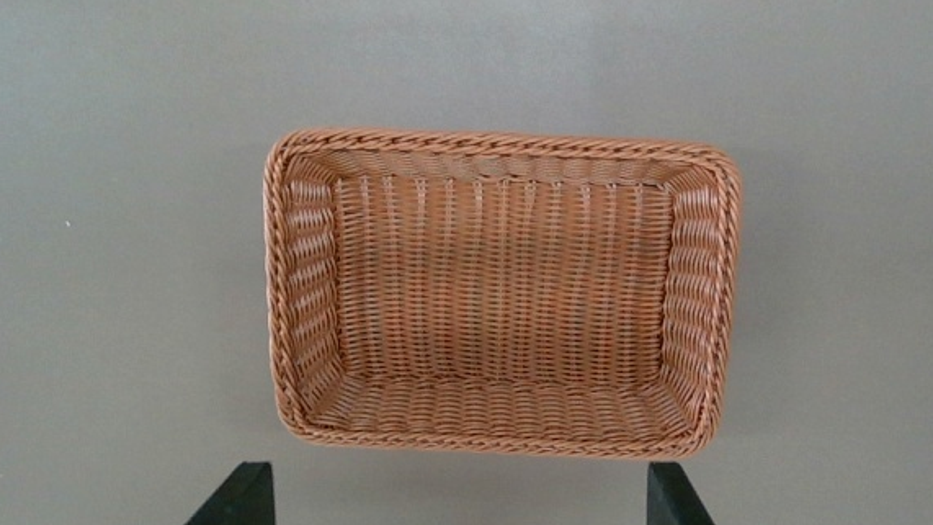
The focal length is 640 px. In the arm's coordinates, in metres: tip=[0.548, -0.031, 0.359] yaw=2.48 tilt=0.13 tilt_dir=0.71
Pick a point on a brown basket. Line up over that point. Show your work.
Brown basket: pixel (502, 293)
Where the gripper would land: (500, 217)
Offset right in the picture ~ 0.001 m
Offset up in the picture ~ -0.064 m
Picture right, in the arm's axes = (cos(yaw), sin(yaw)) = (cos(2.48), sin(2.48)) = (-0.789, 0.614)
Picture up, in the arm's axes = (-sin(yaw), cos(yaw)) = (-0.614, -0.789)
Move = offset right * picture right + offset up * picture up = 0.001 * (-0.789, 0.614) + (-0.064) * (-0.614, -0.789) = (0.039, 0.051) m
Target = tip + move = (0.548, -0.031) + (0.039, 0.051) = (0.587, 0.020) m
Distance to move = sqrt(0.039**2 + 0.051**2) = 0.064 m
Lined up before moving (within 0.02 m)? 0.064 >= 0.02, so no
